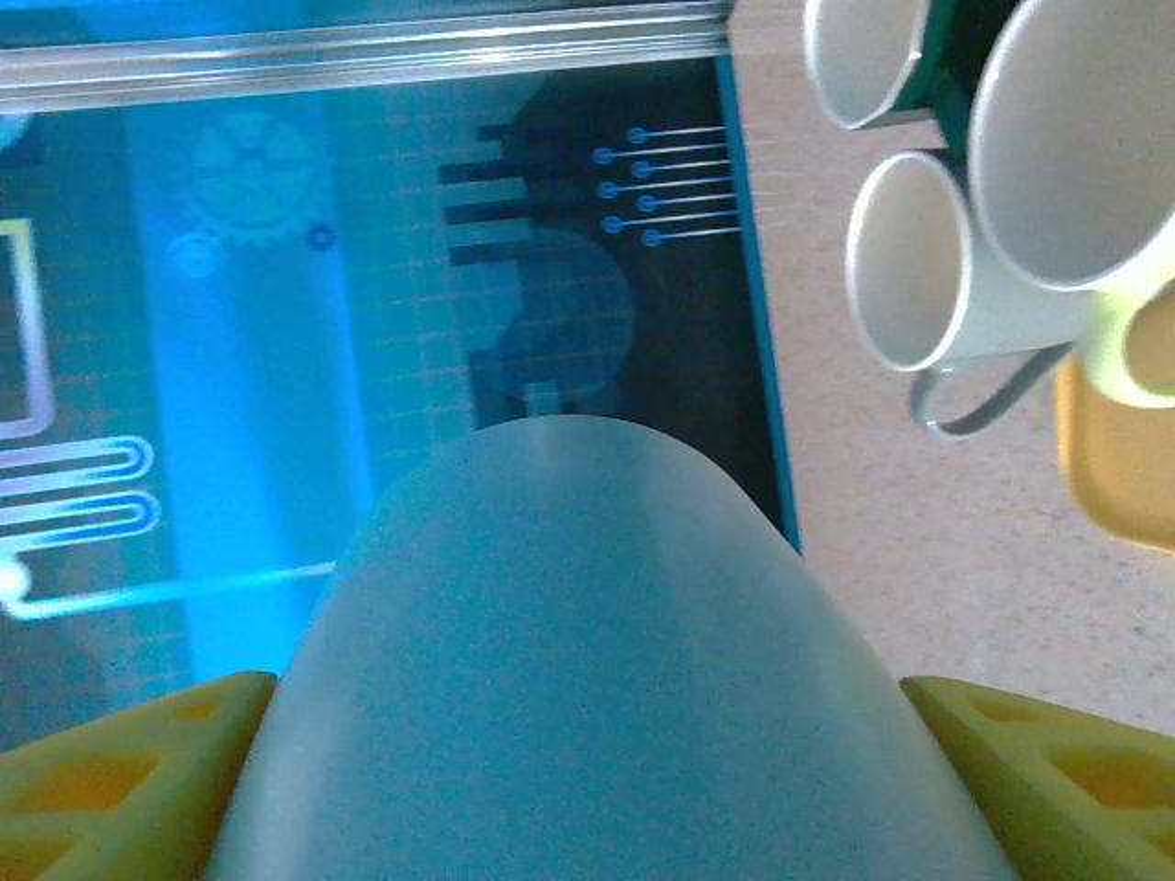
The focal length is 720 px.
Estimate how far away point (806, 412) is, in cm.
63.6
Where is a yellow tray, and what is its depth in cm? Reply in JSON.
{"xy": [1115, 448], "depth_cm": 30.5}
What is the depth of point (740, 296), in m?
0.759
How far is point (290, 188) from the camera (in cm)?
71.7
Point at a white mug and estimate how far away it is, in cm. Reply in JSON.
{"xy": [937, 303], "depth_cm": 27.5}
